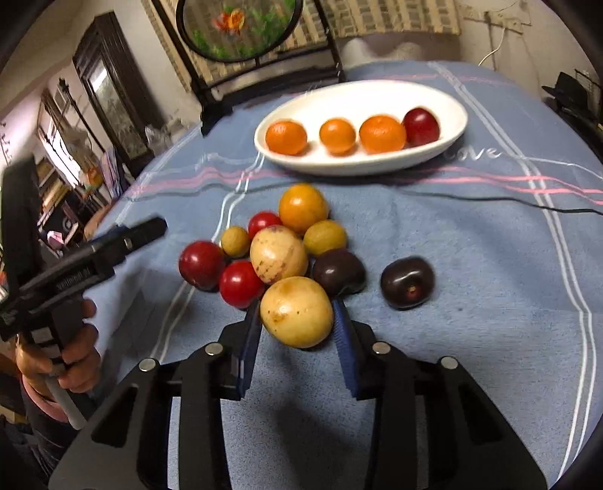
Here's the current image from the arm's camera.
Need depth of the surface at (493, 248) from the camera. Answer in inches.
4.4 in.
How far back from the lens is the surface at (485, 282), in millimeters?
103 mm.
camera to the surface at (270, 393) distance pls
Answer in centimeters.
11.0 cm.
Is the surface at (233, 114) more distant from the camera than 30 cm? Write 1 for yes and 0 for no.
1
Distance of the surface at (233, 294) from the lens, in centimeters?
14.2 cm.
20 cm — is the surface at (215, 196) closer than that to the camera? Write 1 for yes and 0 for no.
0
